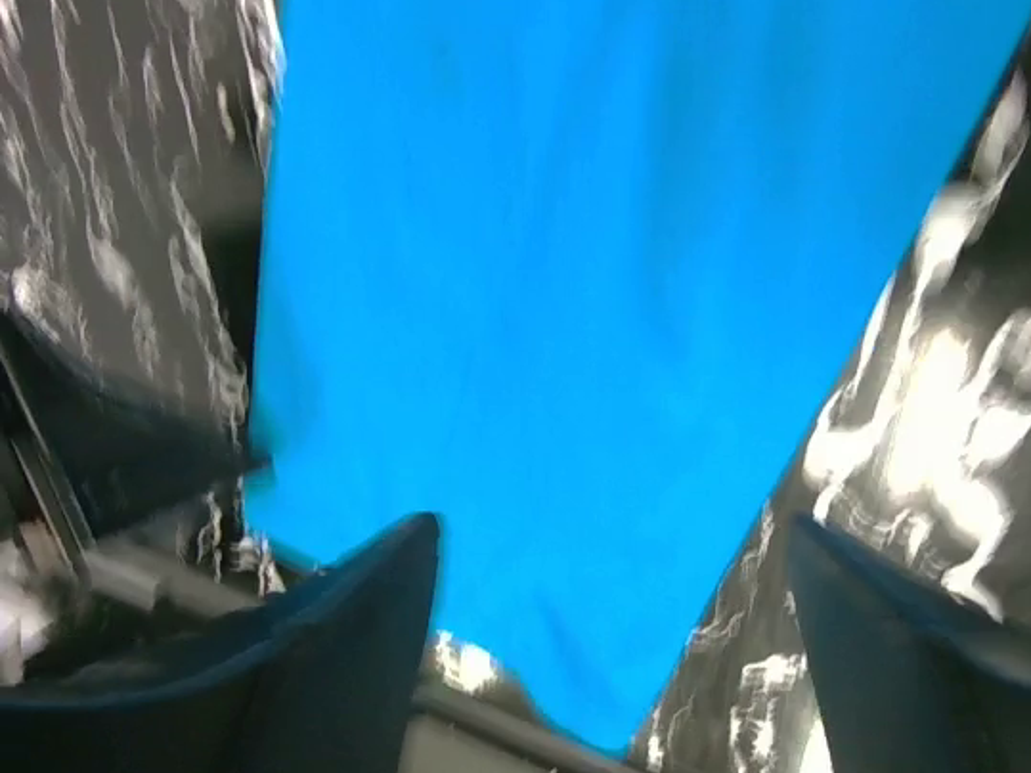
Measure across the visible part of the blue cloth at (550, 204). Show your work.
Real size ≈ 22.0 cm
Opposite edges: (288, 60), (841, 365)
Apparent size = √((841 − 288)² + (365 − 60)²) = 632 px
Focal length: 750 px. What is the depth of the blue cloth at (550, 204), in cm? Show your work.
Depth = focal length × real size ÷ apparent size = 750 × 22.0 ÷ 632 = 26.1 cm
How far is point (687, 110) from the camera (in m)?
0.214
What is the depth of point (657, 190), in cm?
22.7
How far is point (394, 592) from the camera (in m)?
0.121
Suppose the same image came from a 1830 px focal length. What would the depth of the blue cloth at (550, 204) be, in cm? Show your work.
Depth = focal length × real size ÷ apparent size = 1830 × 22.0 ÷ 632 = 63.7 cm
